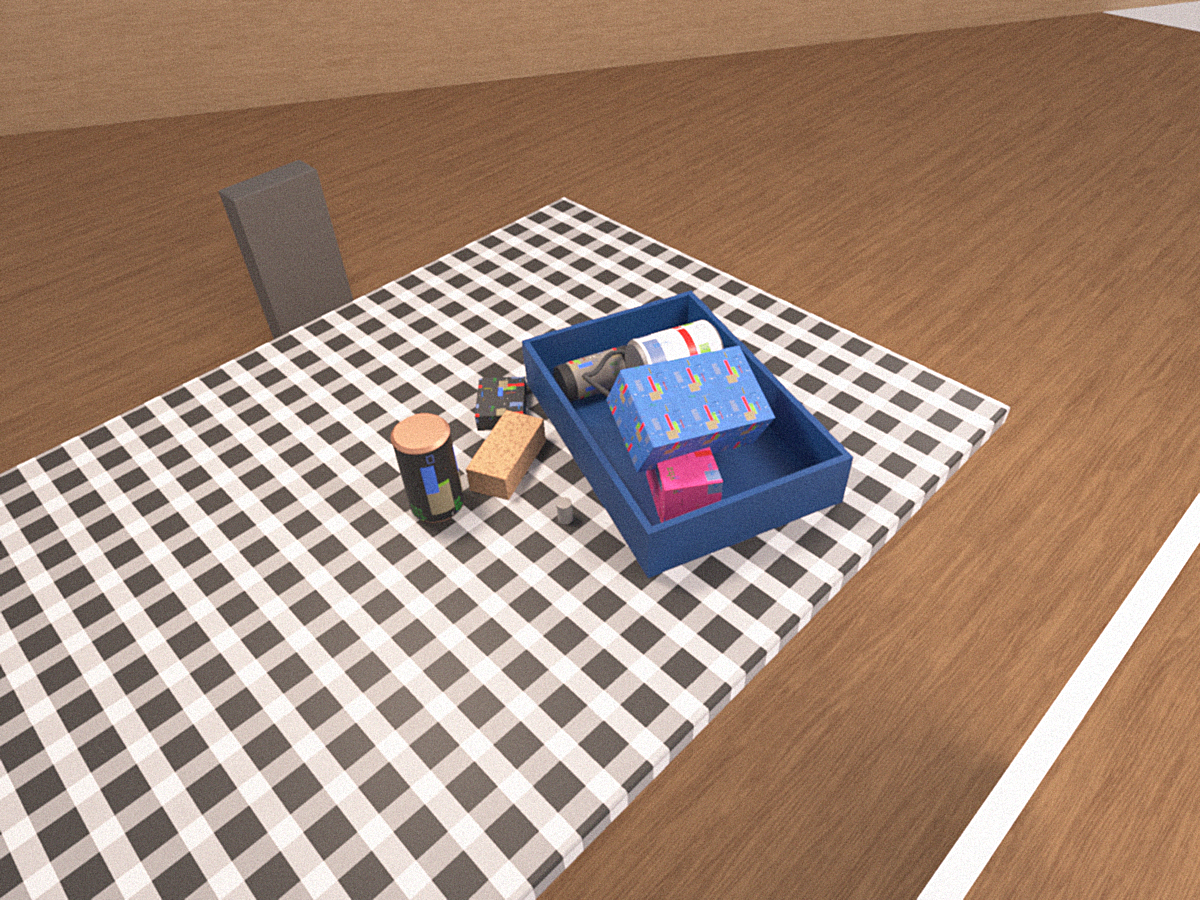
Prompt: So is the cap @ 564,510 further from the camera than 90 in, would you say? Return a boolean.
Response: false

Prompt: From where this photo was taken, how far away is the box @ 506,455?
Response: about 40.7 in

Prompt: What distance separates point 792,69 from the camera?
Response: about 153.5 in

